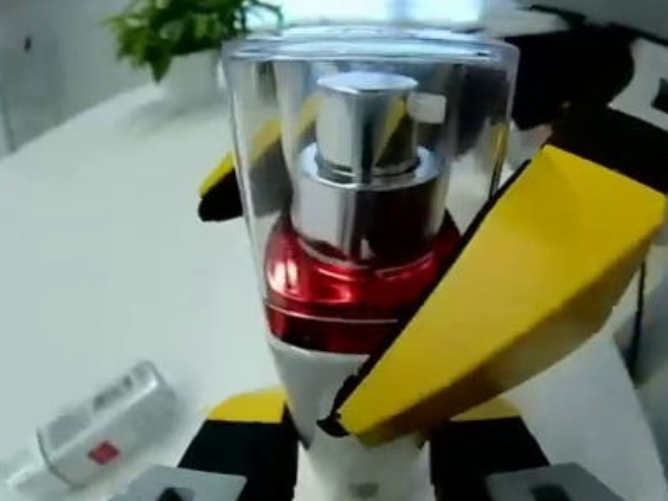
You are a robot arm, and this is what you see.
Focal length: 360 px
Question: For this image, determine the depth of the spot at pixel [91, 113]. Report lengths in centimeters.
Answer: Roughly 89.2 centimeters

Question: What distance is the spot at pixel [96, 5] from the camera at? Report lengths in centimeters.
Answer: Roughly 155.0 centimeters

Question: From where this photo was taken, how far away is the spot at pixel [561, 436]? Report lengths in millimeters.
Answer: Roughly 141 millimeters

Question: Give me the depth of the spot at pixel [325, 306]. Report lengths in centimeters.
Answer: Roughly 6.1 centimeters

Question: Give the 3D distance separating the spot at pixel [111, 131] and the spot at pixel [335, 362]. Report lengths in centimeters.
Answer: Roughly 81.3 centimeters

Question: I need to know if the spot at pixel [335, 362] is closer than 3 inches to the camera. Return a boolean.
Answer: True

